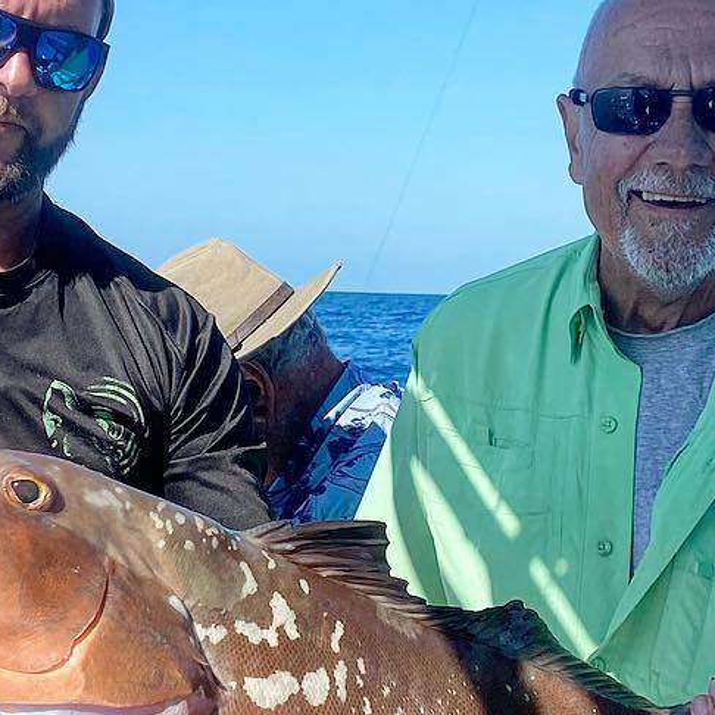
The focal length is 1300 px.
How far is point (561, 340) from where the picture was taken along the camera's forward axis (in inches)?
115

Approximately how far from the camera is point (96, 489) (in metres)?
2.01

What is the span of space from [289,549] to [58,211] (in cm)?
97

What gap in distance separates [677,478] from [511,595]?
442mm

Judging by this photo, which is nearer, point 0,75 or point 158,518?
point 158,518

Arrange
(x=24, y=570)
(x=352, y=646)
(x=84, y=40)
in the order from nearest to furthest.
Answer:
(x=24, y=570) → (x=352, y=646) → (x=84, y=40)

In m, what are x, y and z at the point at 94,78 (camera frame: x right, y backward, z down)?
(-0.53, -2.67, -0.56)

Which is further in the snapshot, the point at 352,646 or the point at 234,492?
the point at 234,492

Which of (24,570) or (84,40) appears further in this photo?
(84,40)

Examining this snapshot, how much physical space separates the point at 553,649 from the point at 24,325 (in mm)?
1181

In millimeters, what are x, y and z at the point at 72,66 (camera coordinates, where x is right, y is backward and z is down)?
(-561, -2605, -567)

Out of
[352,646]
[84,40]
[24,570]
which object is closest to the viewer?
[24,570]

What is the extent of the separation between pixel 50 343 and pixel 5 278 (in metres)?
0.15

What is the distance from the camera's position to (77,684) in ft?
5.91

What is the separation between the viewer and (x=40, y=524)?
186 cm

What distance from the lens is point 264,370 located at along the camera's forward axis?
436 centimetres

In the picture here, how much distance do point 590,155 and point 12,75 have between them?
1.30m

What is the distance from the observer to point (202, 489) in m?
2.64

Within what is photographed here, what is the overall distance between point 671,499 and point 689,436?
0.60ft

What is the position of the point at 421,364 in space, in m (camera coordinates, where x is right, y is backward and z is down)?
(0.15, -3.12, 0.02)

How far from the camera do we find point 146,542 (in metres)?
2.02

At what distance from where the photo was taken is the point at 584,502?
2.77 m

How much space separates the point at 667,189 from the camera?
113 inches
